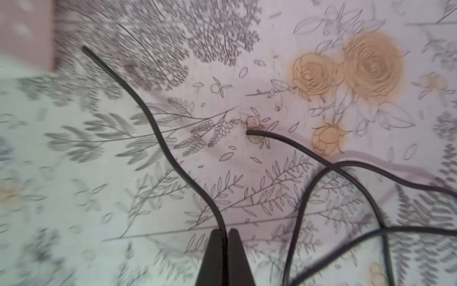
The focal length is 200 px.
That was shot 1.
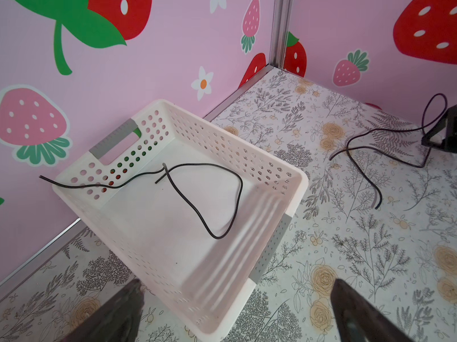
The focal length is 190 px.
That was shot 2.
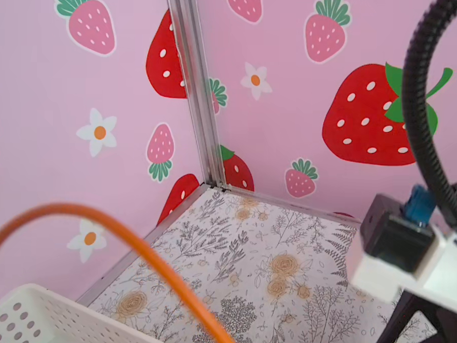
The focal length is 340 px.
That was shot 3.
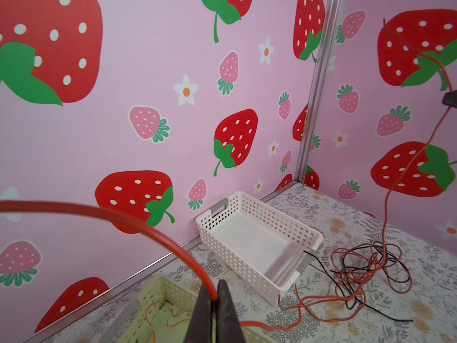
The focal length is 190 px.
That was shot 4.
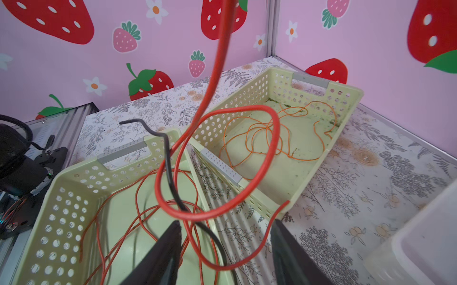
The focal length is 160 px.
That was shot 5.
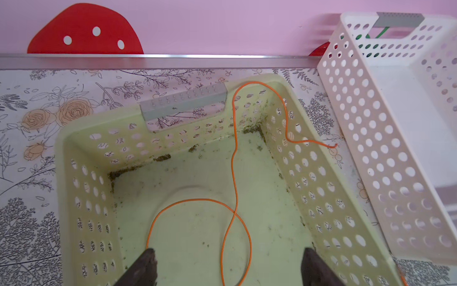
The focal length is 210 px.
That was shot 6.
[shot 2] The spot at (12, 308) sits 11 inches from the camera.
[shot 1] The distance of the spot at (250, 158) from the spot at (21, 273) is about 5 inches.
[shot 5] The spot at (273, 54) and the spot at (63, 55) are 29 inches apart.
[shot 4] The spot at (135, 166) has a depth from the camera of 17 inches.
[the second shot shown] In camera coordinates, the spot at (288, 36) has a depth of 21 inches.
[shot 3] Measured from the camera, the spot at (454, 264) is 6 inches away.
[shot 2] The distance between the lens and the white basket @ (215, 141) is 13 inches.
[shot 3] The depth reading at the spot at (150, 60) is 23 inches.
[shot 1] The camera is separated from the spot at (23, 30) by 4 inches.
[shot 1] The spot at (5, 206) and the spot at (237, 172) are 5 inches apart.
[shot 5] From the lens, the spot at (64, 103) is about 21 inches away.
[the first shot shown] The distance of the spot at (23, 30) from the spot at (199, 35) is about 3 inches.
